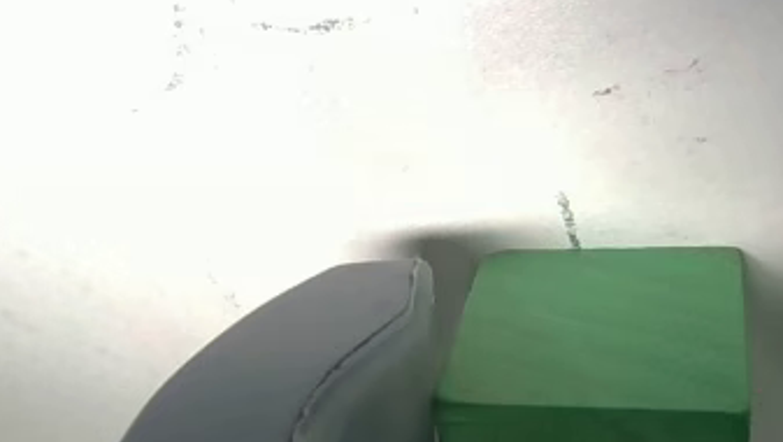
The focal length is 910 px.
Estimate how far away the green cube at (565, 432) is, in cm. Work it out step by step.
Actual size ≈ 3.8 cm
Edge pixels: (437, 432), (749, 432)
Size in pixels = 749 - 437 = 312 px
Depth = focal length · actual size / size in pixels = 910 · 3.8 / 312 = 11.1 cm
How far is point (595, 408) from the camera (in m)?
0.110
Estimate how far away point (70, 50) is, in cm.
14.4
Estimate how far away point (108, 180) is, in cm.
15.7
